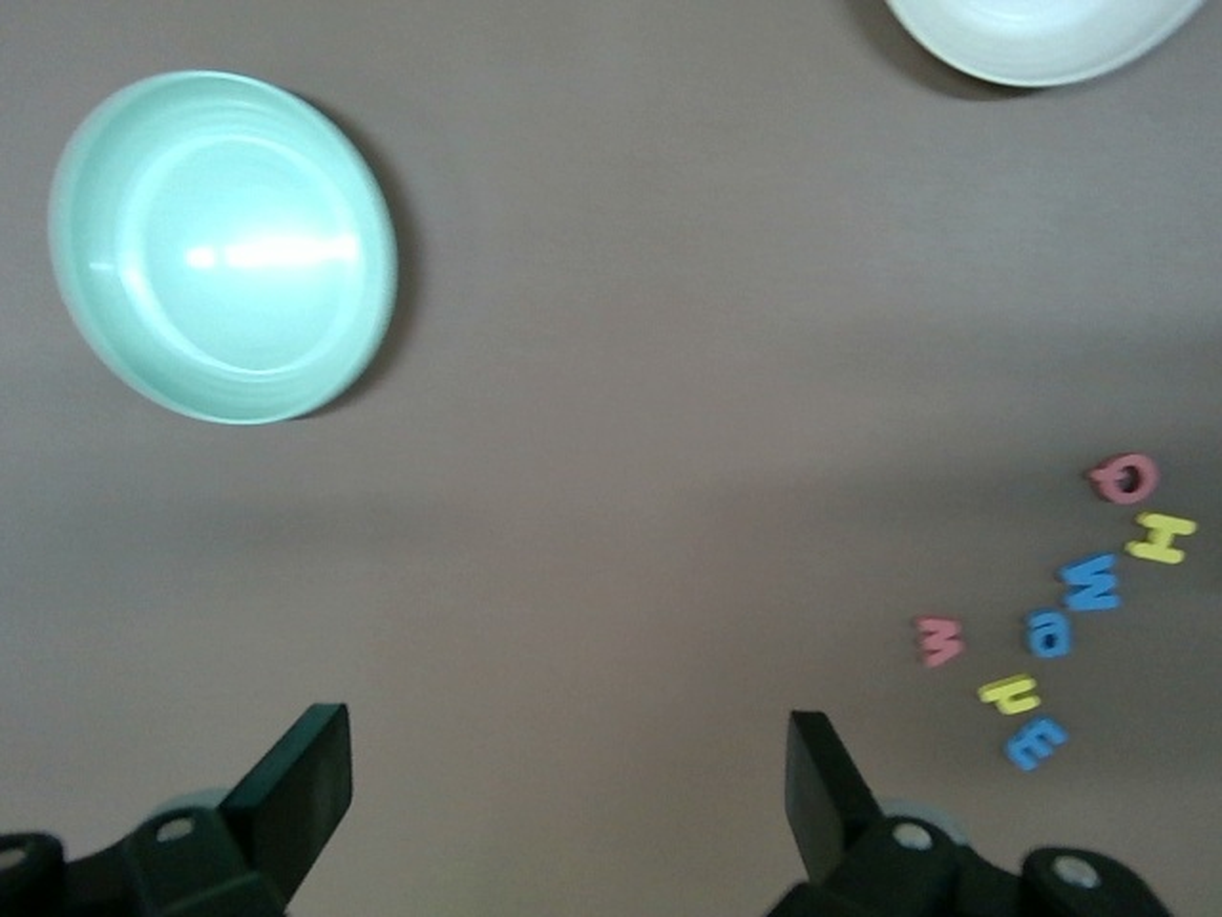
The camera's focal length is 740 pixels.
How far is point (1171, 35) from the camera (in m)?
0.412
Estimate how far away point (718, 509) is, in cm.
48.5
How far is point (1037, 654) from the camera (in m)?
0.499
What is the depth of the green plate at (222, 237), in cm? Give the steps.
True size: about 19.8 cm
Opposite edges: (223, 73), (223, 421)
Size in pixels = 421 - 73 = 348 px
Distance from the camera = focal length * true size / size in pixels = 740 * 19.8 / 348 = 42.1 cm
